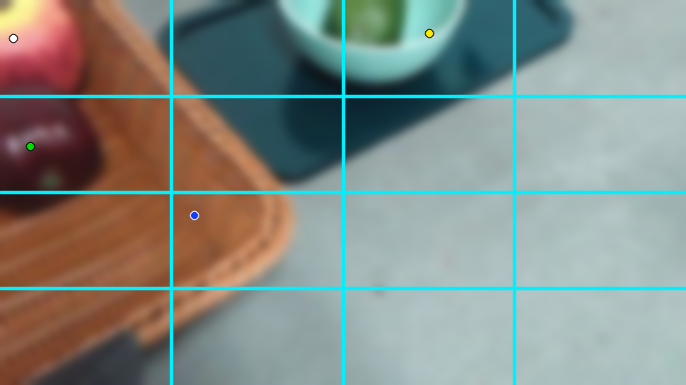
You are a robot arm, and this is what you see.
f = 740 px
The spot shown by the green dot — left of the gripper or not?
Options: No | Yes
Yes
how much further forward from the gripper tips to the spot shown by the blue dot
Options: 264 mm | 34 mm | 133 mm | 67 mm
264 mm
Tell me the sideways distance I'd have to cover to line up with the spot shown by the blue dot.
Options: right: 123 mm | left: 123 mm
left: 123 mm
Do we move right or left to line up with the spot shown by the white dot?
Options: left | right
left
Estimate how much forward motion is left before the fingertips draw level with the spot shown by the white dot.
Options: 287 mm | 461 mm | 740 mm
287 mm
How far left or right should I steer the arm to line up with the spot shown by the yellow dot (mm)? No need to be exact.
right: 5 mm
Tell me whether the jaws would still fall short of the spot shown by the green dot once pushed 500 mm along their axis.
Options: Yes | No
No
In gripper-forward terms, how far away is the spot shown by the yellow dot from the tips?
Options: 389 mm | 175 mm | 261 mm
389 mm
